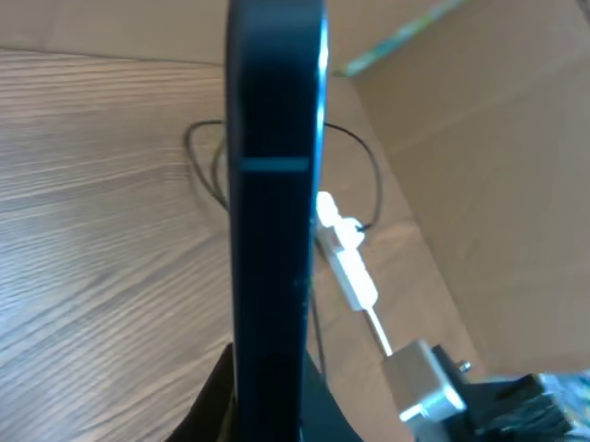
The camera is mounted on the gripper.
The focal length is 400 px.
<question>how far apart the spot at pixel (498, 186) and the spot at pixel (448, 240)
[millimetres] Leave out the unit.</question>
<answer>164</answer>
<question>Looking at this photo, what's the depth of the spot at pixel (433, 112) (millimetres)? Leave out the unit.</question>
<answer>918</answer>
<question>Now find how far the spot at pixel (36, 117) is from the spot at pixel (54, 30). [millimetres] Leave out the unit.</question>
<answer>95</answer>
